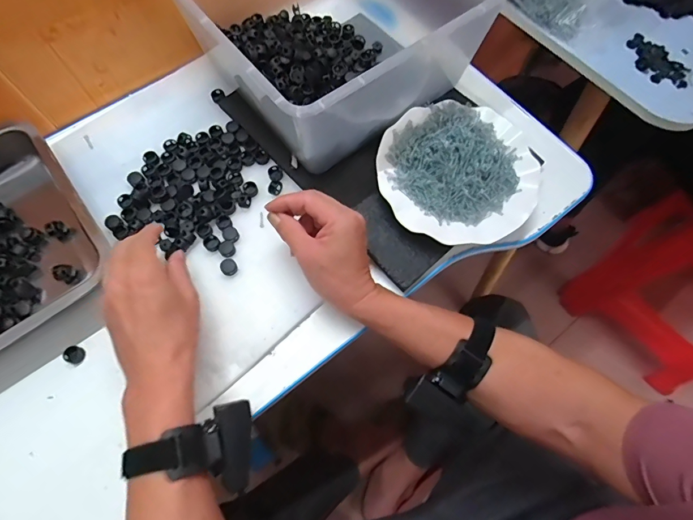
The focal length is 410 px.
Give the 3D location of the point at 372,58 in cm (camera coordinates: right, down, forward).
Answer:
(3.6, -26.9, 55.0)

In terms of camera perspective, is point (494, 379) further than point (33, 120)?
No

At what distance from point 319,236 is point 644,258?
99.5cm

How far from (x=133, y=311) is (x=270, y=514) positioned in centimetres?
42.1

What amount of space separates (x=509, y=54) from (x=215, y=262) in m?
1.403

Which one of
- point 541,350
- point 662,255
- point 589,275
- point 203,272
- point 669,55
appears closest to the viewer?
point 541,350

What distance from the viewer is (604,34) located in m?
0.511

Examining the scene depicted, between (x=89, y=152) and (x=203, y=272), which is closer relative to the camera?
(x=203, y=272)

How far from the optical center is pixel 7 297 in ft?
1.432

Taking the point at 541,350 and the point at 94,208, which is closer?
the point at 541,350

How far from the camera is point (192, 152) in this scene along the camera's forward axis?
0.502 metres

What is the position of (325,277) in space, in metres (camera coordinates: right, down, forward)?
(-0.019, 0.017, 0.391)

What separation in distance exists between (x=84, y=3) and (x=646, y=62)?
0.650 meters

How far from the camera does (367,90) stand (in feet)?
1.584

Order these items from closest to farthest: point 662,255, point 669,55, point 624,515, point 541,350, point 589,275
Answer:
point 624,515 < point 541,350 < point 669,55 < point 662,255 < point 589,275

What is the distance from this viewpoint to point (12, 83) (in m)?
0.471

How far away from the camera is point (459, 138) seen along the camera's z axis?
1.559ft

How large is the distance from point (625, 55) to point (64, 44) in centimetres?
66.2

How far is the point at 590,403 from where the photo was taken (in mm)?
346

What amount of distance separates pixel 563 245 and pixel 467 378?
900 mm

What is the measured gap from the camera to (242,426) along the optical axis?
1.193 ft

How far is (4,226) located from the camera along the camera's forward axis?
475 mm

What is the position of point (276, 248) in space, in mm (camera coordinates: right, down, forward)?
(-77, -13, 463)
